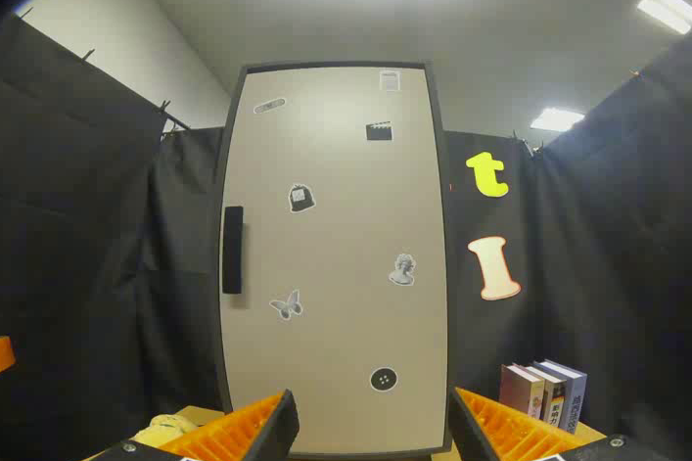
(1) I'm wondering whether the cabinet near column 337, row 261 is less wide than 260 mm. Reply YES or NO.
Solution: NO
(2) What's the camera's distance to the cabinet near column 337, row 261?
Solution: 469 mm
